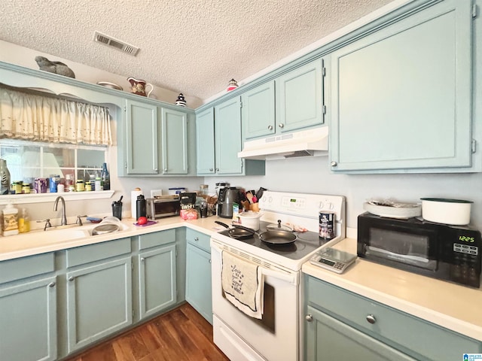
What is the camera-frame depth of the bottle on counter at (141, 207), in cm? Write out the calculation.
Opposite edges: (138, 195), (138, 219)
Physical size across the view ≈ 26.2 cm
Apparent size = 219 − 195 = 24 px
Focal length ≈ 190 px
Distance = focal length × physical size / apparent size = 190 × 26.2 / 24 = 207.4 cm
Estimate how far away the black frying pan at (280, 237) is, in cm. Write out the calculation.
Opposite edges: (258, 237), (296, 237)
Physical size across the view ≈ 28.5 cm
Apparent size = 296 − 258 = 38 px
Distance = focal length × physical size / apparent size = 190 × 28.5 / 38 = 142.5 cm
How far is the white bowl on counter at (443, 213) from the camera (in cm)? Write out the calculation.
Opposite edges: (421, 209), (471, 213)
Physical size across the view ≈ 23.5 cm
Apparent size = √((471 − 421)² + (213 − 209)²) = 50 px
Distance = focal length × physical size / apparent size = 190 × 23.5 / 50 = 89.3 cm
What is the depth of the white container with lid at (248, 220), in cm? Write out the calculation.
Opposite edges: (238, 216), (261, 216)
Physical size across the view ≈ 19.4 cm
Apparent size = 261 − 238 = 23 px
Distance = focal length × physical size / apparent size = 190 × 19.4 / 23 = 160.3 cm
